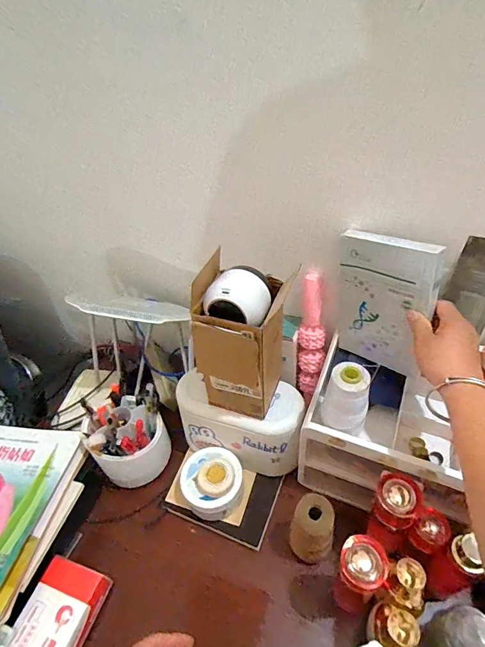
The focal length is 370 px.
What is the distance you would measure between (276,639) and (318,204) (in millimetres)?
576

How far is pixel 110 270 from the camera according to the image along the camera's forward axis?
2.416ft

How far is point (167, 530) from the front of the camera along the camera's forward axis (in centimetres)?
59.2

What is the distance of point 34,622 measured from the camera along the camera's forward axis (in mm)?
471

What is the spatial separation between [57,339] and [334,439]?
0.705 m

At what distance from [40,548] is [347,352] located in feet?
1.671

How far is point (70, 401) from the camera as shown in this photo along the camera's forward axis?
0.732 m

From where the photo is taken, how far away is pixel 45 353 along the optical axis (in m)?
0.886

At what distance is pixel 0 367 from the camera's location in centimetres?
84.9

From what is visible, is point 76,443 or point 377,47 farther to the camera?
point 76,443

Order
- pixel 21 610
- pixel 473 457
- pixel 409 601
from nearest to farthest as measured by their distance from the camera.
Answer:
pixel 473 457 < pixel 409 601 < pixel 21 610

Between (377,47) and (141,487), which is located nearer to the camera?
(377,47)

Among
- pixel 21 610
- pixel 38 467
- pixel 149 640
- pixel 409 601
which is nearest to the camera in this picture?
pixel 149 640

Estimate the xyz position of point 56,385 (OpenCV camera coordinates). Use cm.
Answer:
(-44.9, 15.1, 90.2)

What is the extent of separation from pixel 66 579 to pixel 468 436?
1.734 feet

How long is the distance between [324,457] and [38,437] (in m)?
0.462

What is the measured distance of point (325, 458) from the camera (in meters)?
0.532

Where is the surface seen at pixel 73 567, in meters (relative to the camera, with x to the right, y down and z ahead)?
(-0.231, 0.335, 0.513)

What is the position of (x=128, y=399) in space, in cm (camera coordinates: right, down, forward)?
(-19.4, 13.0, 64.0)

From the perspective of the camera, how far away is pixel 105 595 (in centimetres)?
50.2

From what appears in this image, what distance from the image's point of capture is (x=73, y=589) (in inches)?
19.41

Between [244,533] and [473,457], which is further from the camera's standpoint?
[244,533]

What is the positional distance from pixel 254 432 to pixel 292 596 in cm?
21.8
